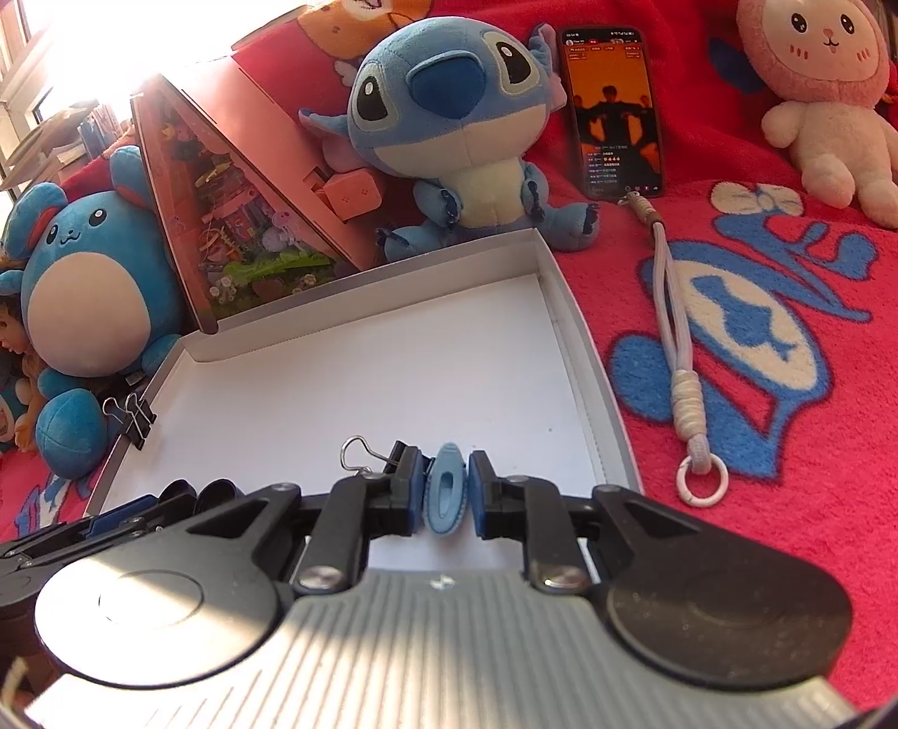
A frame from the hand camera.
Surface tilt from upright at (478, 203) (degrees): 22
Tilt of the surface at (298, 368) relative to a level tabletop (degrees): 1
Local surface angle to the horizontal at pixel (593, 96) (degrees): 73
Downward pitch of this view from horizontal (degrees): 42
